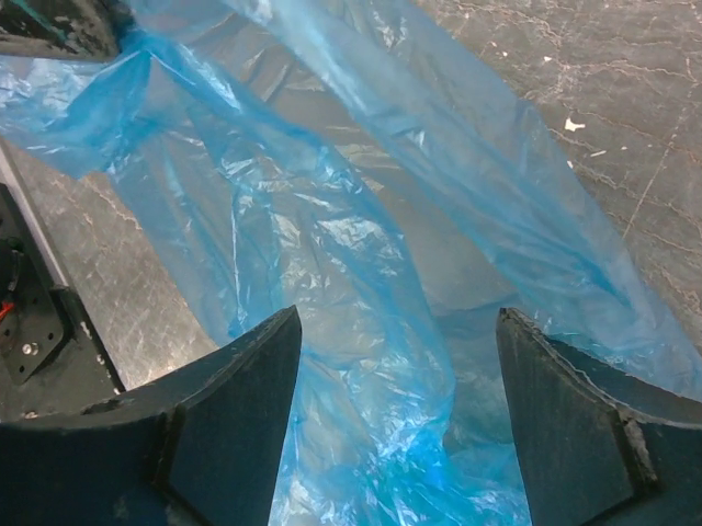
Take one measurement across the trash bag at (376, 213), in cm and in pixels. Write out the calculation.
Real size ≈ 26.2 cm
Opposite edges: (210, 335), (527, 103)
Size in pixels = √((527 - 210)² + (335 - 103)²) = 393 px
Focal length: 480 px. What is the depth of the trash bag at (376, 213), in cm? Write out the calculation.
Depth = focal length · real size / size in pixels = 480 · 26.2 / 393 = 32.0 cm
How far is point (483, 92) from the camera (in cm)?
29.1
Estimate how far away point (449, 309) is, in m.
0.276
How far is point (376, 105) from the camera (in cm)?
31.1
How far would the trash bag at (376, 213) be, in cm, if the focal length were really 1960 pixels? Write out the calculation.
Depth = focal length · real size / size in pixels = 1960 · 26.2 / 393 = 130.7 cm
